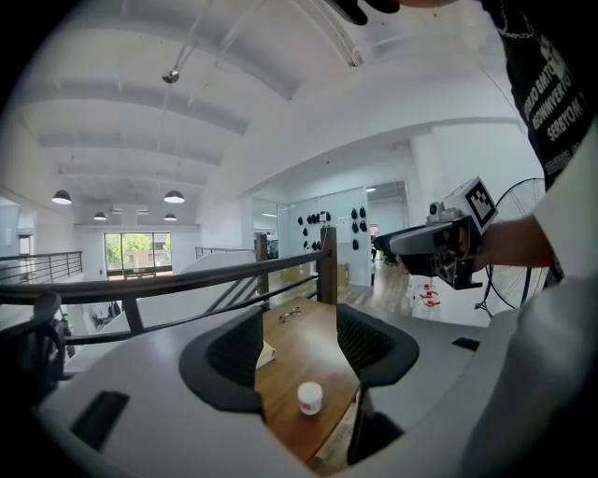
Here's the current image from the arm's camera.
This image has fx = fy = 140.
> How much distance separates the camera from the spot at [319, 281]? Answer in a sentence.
From where the picture was taken, the spot at [319, 281] is about 1.38 meters away.
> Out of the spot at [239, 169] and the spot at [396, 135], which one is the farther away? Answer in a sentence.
As for the spot at [239, 169] and the spot at [396, 135], the farther away is the spot at [239, 169].
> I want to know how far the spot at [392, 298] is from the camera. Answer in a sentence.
The spot at [392, 298] lies at roughly 2.25 meters from the camera.
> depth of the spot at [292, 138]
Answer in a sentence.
Relative to the camera, the spot at [292, 138] sits at a depth of 1.80 meters.
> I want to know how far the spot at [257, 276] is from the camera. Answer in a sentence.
The estimated depth of the spot at [257, 276] from the camera is 2.43 meters.
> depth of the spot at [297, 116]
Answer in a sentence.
The camera's distance to the spot at [297, 116] comes out to 1.73 meters.
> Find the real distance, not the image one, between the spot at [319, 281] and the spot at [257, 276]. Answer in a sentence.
A string stretched from the spot at [319, 281] to the spot at [257, 276] would measure 1.45 meters.
